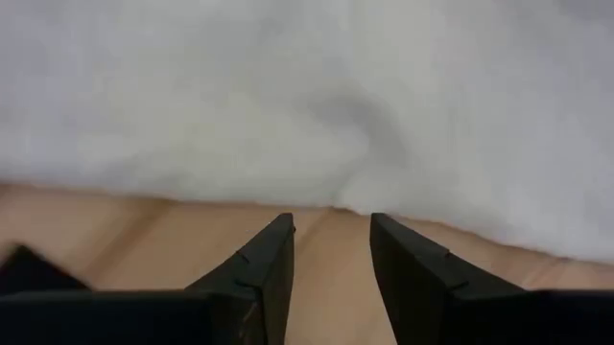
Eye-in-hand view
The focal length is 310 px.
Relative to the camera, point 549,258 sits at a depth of 255 mm.
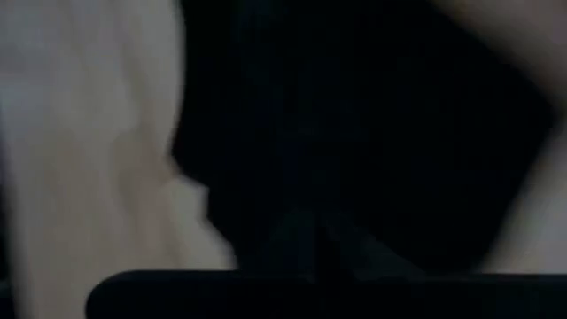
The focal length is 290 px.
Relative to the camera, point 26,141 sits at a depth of 361 mm.
